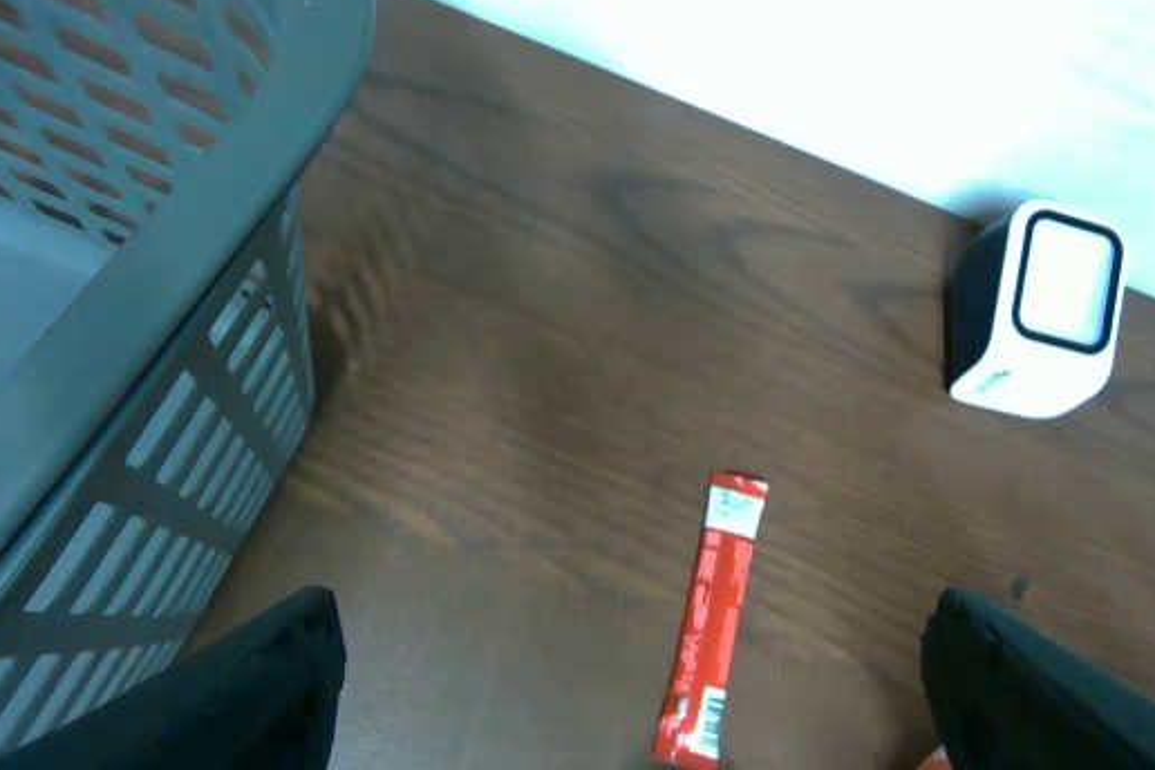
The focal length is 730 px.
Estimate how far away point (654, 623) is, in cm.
39.9
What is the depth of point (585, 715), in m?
0.37
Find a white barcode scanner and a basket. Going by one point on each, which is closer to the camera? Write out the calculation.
White barcode scanner: pixel (1037, 287), depth ≈ 45.4 cm
Basket: pixel (130, 88), depth ≈ 24.8 cm
Depths: 24.8 < 45.4
Answer: basket
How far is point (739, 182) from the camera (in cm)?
52.2
